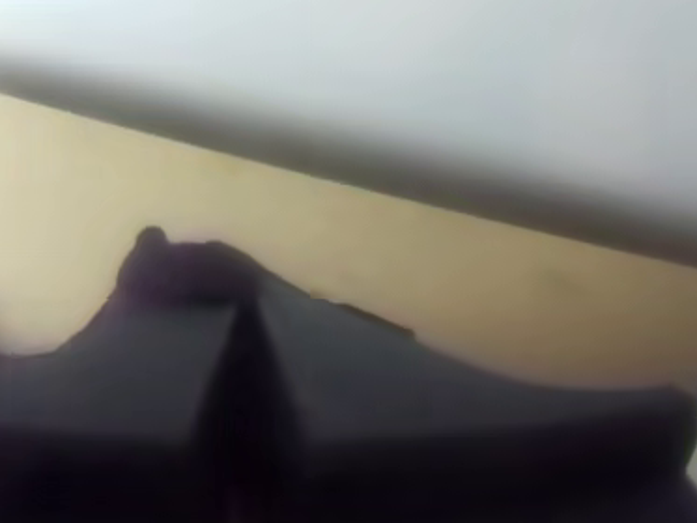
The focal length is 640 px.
depth from camera for the point at 324,169
Answer:
706 millimetres.
What's the distance from my viewpoint to the point at 391,127?
Answer:
605 millimetres.
I want the one farther from the camera, the point at 595,200 or the point at 449,260.
Answer:
The point at 595,200.
If I'm looking through this camera, how far away is the point at 643,111?
Answer:
475 millimetres.
What's the distance to the point at 152,73 from the camera position?
Answer:
682 millimetres.
Using depth, how far is the point at 152,73 from the point at 455,30?
Answer:
372 millimetres.
